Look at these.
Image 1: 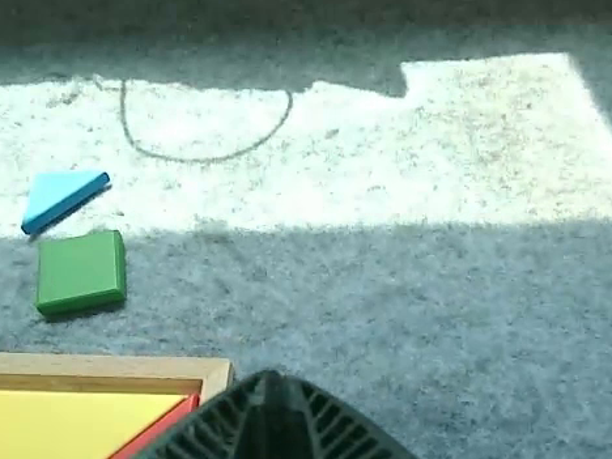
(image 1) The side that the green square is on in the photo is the left.
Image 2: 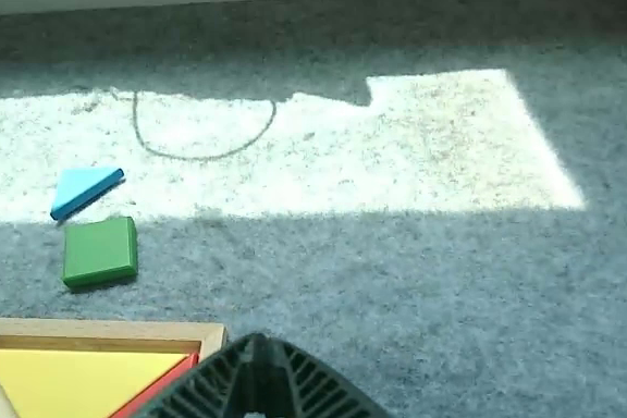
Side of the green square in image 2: left.
